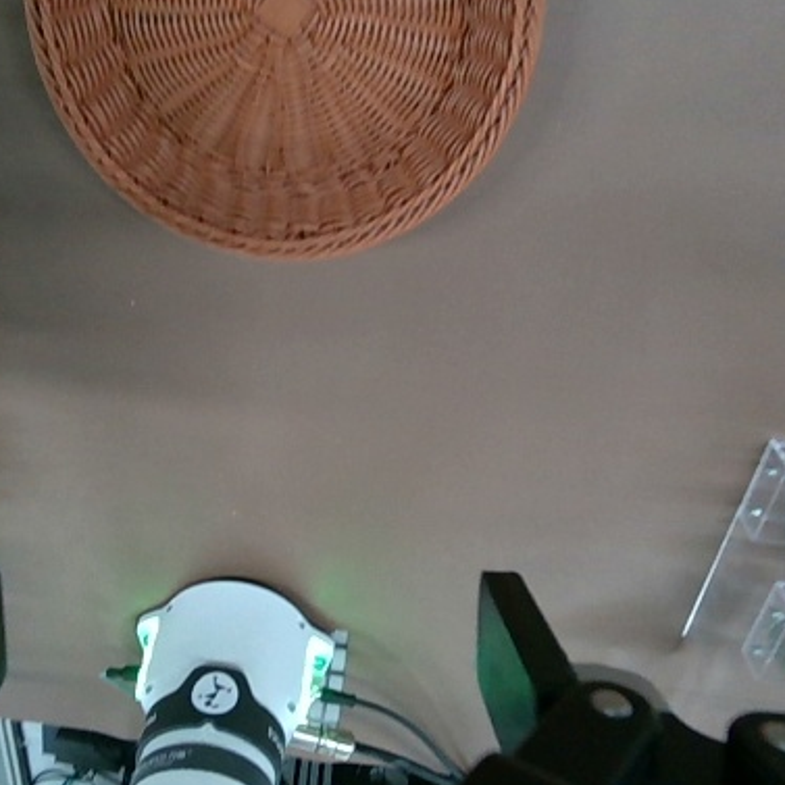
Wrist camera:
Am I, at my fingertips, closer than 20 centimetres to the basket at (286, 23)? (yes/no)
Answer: no
